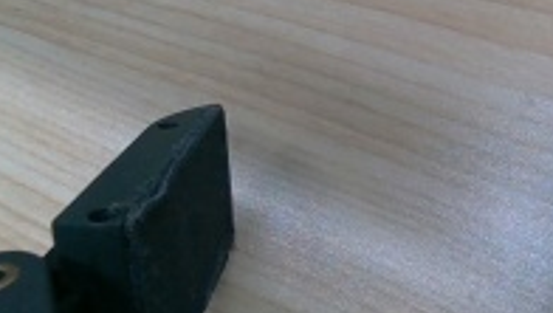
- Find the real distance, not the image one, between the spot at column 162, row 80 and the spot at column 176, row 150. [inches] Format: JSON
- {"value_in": 1.9}
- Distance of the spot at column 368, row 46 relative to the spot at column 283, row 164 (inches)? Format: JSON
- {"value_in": 1.2}
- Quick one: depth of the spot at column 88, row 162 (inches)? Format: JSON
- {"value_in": 4.6}
